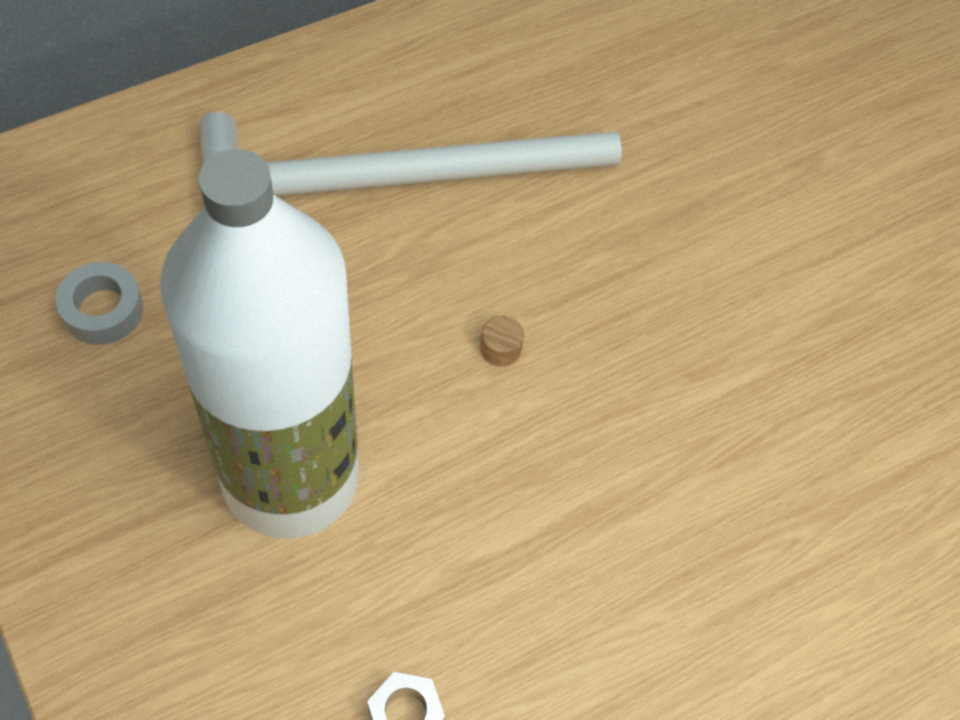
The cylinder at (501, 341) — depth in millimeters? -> ~830 mm.
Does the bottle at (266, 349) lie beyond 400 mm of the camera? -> Yes.
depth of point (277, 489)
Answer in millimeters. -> ~710 mm.
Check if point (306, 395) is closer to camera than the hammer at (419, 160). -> Yes.
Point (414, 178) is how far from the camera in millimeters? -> ~901 mm.
